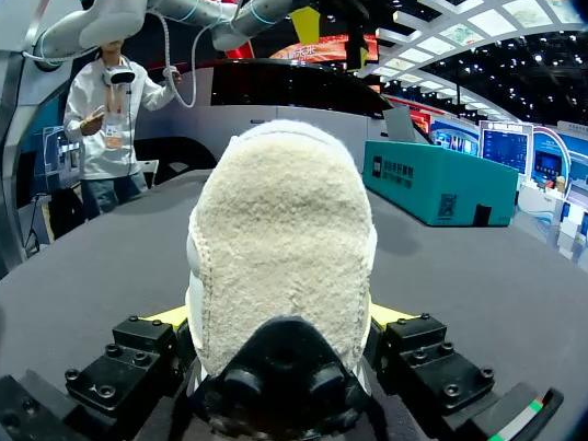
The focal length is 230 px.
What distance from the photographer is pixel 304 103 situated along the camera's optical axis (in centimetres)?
231.9

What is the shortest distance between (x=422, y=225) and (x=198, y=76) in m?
2.76

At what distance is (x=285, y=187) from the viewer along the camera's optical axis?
0.214 ft

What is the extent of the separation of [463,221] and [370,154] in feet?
1.11

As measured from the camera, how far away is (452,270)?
22.3 centimetres

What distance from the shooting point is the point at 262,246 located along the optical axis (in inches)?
2.58

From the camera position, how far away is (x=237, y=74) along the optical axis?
7.113 ft

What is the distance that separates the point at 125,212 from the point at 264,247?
0.42 metres

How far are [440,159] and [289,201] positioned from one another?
14.69 inches

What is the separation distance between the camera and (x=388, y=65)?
451.3 centimetres

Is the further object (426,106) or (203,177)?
(426,106)

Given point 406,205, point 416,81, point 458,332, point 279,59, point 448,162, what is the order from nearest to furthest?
1. point 458,332
2. point 448,162
3. point 406,205
4. point 279,59
5. point 416,81

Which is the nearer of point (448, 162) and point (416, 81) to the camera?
point (448, 162)

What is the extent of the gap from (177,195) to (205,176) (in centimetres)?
26.5

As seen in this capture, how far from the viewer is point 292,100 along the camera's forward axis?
230.0 cm

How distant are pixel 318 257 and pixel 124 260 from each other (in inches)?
9.47

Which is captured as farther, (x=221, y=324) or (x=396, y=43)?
(x=396, y=43)

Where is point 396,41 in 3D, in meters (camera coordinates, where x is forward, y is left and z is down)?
(3.976, -2.584, -4.345)

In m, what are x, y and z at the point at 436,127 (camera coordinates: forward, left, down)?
(4.578, -3.506, -2.258)

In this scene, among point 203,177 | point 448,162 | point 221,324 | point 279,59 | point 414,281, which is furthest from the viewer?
point 279,59

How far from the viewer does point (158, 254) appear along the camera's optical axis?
0.749ft

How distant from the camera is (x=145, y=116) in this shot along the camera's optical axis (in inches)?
86.12

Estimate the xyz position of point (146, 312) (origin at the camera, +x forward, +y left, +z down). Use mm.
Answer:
(142, 113, 71)
